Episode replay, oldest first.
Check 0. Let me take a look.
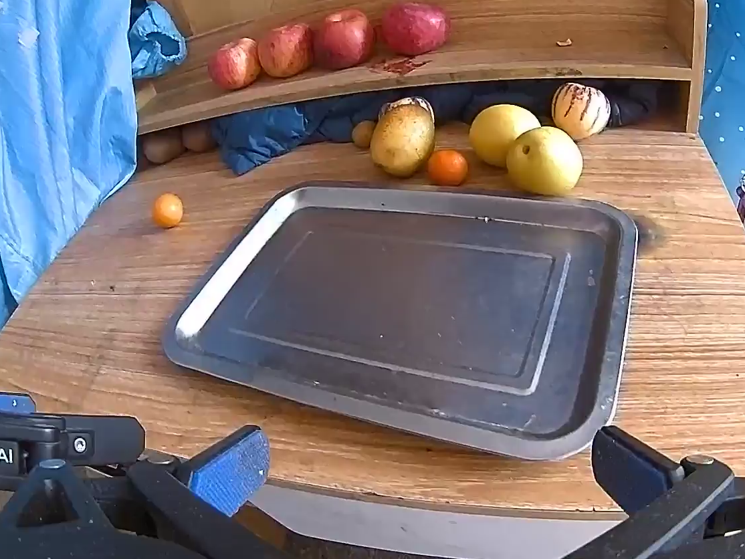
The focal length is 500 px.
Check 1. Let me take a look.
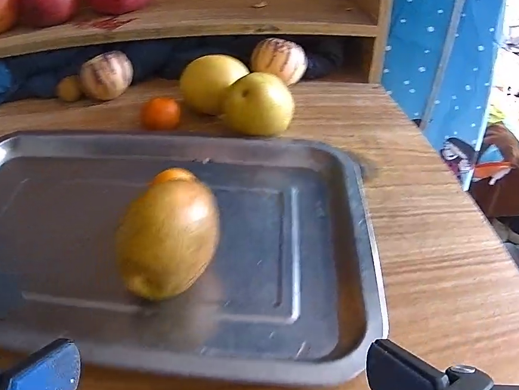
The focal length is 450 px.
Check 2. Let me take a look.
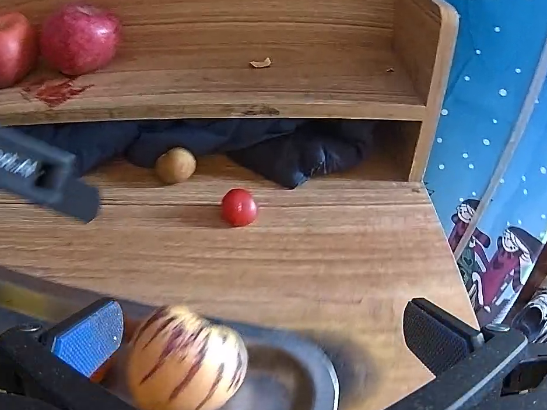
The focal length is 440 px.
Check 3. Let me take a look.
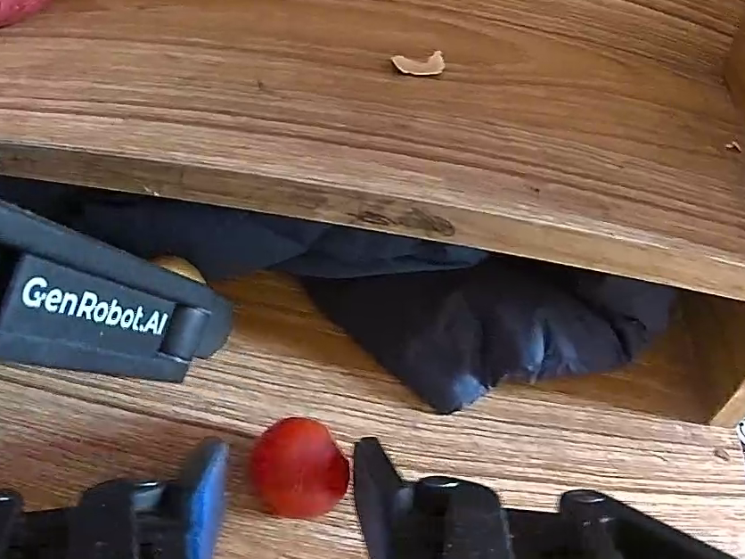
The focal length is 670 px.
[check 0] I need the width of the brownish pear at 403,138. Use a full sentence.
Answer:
The brownish pear at 403,138 measures 51 mm across.
